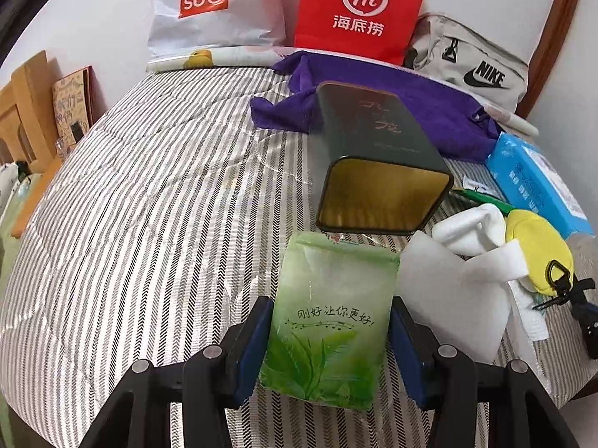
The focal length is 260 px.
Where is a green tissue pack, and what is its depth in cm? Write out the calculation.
Position in the image: (332, 307)
Opposite edges: (273, 309), (387, 331)
Span in pixels = sqrt((387 - 273)^2 + (331 - 309)^2) = 116 px
True span: about 4.9 cm
Distance from the camera = focal length * true span / span in pixels = 260 * 4.9 / 116 = 11.0 cm
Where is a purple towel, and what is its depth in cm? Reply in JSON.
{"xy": [452, 120], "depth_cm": 35.1}
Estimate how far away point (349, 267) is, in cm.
11.0
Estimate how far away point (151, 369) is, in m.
0.061
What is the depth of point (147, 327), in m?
0.111
